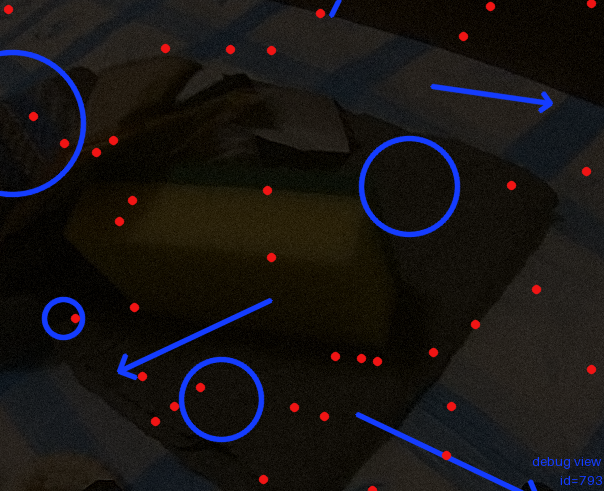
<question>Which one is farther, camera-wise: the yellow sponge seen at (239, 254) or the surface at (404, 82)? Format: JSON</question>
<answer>{"result": "surface at (404, 82)"}</answer>
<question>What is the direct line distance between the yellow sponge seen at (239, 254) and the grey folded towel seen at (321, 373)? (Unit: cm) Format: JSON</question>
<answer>{"result_cm": 6.1}</answer>
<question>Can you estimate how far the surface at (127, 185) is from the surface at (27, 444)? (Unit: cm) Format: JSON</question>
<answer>{"result_cm": 12.7}</answer>
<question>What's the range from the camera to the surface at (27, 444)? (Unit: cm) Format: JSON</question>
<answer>{"result_cm": 27.6}</answer>
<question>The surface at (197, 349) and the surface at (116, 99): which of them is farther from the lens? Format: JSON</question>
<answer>{"result": "surface at (116, 99)"}</answer>
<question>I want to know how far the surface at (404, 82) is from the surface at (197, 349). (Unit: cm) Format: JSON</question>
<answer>{"result_cm": 19.3}</answer>
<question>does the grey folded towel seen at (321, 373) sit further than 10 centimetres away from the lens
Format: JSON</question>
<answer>{"result": true}</answer>
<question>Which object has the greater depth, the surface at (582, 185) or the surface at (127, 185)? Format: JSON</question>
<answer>{"result": "surface at (582, 185)"}</answer>
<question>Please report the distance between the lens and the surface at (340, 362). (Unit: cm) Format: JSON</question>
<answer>{"result_cm": 25.4}</answer>
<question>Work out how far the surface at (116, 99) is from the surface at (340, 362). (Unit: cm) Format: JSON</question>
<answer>{"result_cm": 19.9}</answer>
